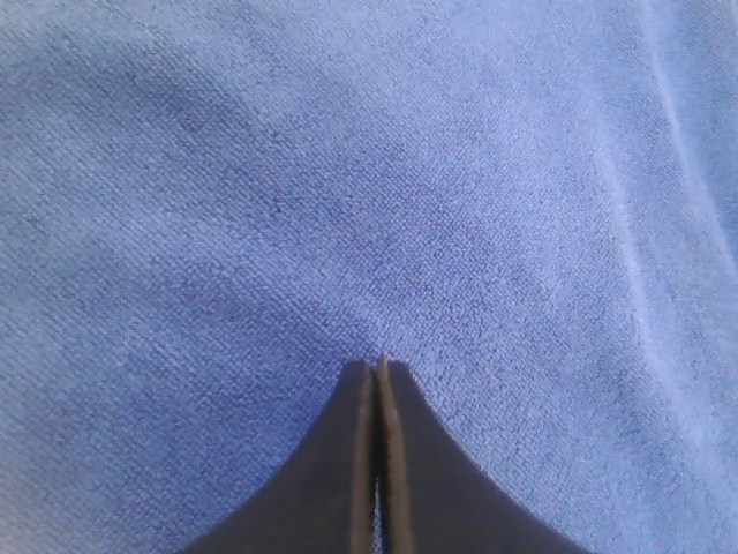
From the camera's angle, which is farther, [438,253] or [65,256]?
[438,253]

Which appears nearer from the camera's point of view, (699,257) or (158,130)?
(158,130)

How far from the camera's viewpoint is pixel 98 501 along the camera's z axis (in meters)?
0.104

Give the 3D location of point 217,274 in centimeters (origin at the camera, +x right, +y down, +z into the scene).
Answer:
(-3.0, 0.5, 11.3)

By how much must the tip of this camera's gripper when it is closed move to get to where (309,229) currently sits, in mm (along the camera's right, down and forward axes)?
(-15, -37, 8)

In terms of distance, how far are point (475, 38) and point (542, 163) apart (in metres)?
0.037

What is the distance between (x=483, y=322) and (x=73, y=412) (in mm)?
89

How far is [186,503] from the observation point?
10.9cm

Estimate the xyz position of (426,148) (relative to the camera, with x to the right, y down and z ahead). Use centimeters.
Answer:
(1.4, -2.5, 13.9)

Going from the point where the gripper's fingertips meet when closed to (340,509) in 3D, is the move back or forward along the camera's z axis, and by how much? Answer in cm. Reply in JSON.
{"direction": "back", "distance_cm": 5.2}

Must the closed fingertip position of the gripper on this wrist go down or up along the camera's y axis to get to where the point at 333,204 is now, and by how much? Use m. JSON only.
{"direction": "up", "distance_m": 0.043}

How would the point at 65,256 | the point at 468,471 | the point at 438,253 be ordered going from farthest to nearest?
the point at 438,253
the point at 65,256
the point at 468,471

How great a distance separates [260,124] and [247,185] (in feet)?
0.047

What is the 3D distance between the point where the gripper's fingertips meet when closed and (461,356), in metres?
0.026

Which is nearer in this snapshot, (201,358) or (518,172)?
(201,358)

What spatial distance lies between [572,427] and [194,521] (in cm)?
9.1

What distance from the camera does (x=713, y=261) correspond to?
165mm

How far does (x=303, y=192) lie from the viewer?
12.8 centimetres

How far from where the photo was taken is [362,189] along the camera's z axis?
0.434ft

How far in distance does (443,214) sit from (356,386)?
0.053 meters

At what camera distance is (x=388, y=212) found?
0.134 m

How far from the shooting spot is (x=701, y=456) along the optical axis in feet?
0.502

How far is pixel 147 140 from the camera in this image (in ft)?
0.408

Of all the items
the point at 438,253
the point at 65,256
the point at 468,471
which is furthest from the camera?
the point at 438,253

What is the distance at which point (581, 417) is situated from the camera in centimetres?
14.4

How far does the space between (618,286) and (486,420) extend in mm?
52

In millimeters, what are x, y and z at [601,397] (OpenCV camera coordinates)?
(60, 37, 146)
